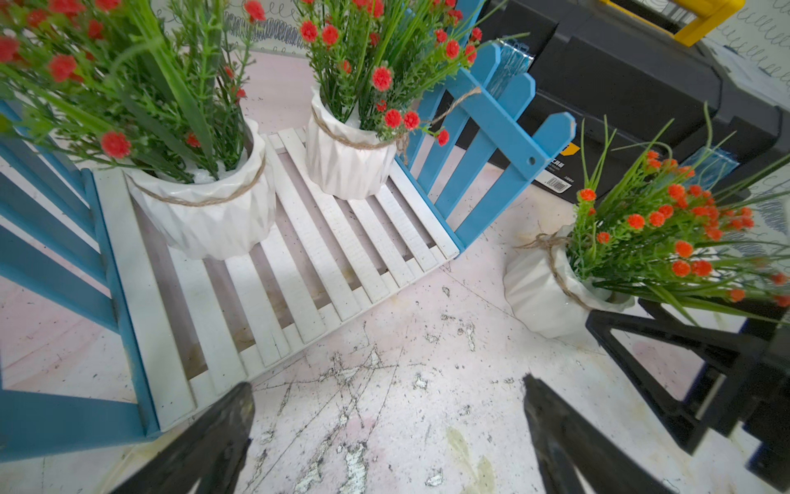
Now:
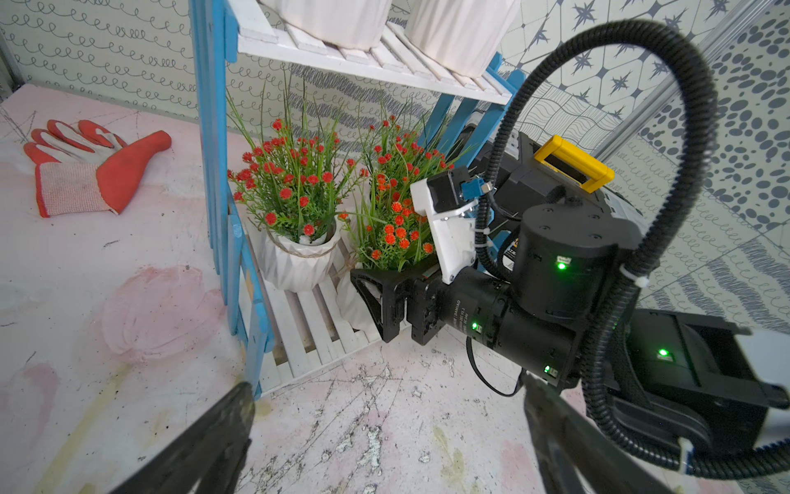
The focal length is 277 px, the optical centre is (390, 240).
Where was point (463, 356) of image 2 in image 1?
[488, 318]
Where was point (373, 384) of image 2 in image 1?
[353, 380]
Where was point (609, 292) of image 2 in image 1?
moved
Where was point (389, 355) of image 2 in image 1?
[378, 332]
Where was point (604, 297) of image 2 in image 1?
moved
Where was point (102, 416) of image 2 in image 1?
out of view
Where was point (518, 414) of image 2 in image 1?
[569, 391]
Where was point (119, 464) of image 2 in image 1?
out of view
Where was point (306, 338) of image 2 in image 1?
[239, 329]
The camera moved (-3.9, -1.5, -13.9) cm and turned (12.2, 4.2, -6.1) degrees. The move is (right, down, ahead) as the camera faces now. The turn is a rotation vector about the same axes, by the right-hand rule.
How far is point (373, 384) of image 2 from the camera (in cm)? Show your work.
In image 1: (353, 380)
Lens distortion: small, but non-square pixels can throw off triangulation
Depth ≈ 33.8 cm
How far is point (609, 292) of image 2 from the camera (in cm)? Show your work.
In image 1: it moved, so can't triangulate
Depth ≈ 14.8 cm
